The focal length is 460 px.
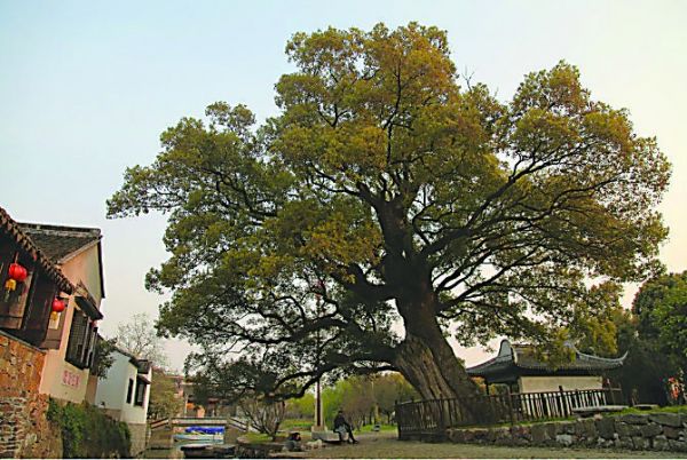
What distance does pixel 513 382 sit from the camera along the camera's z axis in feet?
57.0

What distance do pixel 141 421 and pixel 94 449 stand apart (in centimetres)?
973

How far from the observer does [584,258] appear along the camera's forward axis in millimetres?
10398

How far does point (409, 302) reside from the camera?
35.7ft

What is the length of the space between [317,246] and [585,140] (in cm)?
513

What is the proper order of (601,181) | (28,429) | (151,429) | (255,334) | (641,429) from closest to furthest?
(641,429) → (28,429) → (601,181) → (255,334) → (151,429)

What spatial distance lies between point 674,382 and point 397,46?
60.3 feet

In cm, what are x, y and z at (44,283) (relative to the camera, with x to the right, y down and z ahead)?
(-521, 93, 808)

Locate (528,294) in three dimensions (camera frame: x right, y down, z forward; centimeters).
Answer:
(469, 164, 1177)

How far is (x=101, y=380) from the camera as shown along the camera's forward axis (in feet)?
54.6

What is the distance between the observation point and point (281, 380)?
11695mm

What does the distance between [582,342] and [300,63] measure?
32.8ft

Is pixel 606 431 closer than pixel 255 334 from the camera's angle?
Yes

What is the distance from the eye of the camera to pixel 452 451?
7.34 metres

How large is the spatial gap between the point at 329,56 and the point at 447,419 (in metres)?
8.08

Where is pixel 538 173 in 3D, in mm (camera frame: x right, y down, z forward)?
(4238, -1230, 10070)

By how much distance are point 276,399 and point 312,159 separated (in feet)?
20.9

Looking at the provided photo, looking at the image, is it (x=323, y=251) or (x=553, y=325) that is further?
(x=553, y=325)

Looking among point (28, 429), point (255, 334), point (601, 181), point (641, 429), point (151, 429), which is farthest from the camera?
point (151, 429)

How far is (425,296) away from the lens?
432 inches

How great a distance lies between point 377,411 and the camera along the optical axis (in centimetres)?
3566

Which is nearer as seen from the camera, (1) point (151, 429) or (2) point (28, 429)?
(2) point (28, 429)

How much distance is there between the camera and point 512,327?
1223 cm
